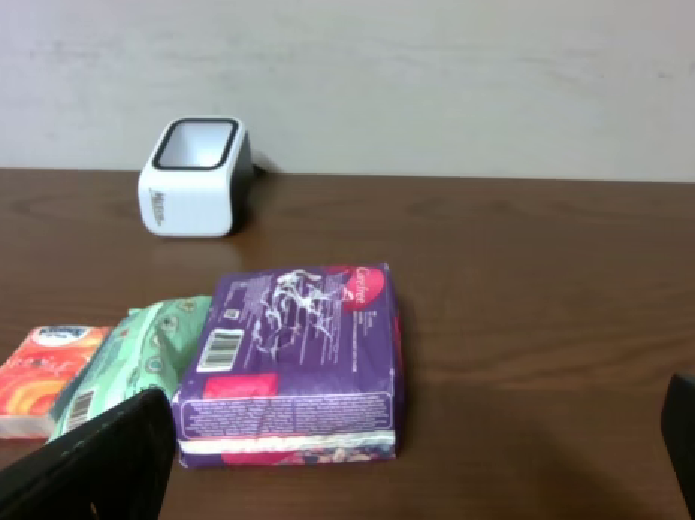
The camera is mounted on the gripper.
**Going sideways from the left border of the picture to the purple pack near (287, 399), would the path cross the orange Kleenex tissue pack near (15, 407)'s horizontal position?**
yes

**In a mirrored copy of this image, which would be further right, the orange Kleenex tissue pack near (15, 407) or the purple pack near (287, 399)?**
the orange Kleenex tissue pack

